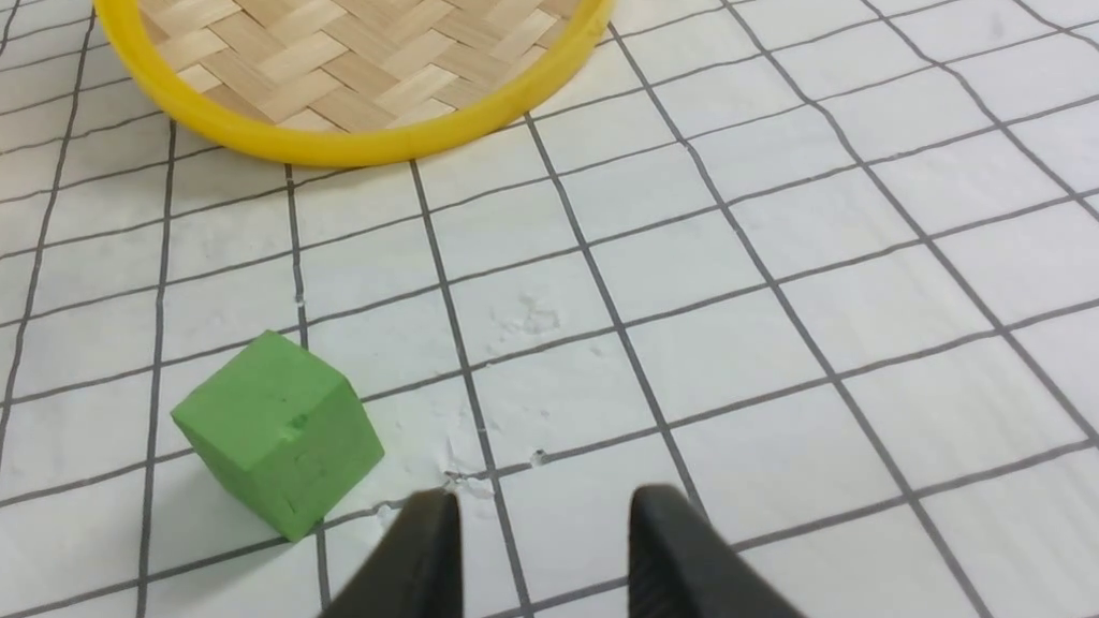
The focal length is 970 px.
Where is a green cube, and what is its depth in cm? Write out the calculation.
Position in the image: (278, 430)
Endpoints: (224, 364), (342, 496)
Span in pixels = √((342 − 224)² + (496 − 364)²) = 177 px
True span ≈ 4.7 cm
Depth = focal length × true span / span in pixels = 970 × 4.7 / 177 = 25.8 cm
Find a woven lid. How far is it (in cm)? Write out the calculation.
Position in the image: (351, 12)
Endpoints: (111, 36), (601, 36)
Span in pixels = 601 − 111 = 490 px
True span ≈ 19.5 cm
Depth = focal length × true span / span in pixels = 970 × 19.5 / 490 = 38.6 cm
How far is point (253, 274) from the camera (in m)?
0.341
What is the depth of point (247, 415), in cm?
24.4
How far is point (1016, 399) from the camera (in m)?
0.248
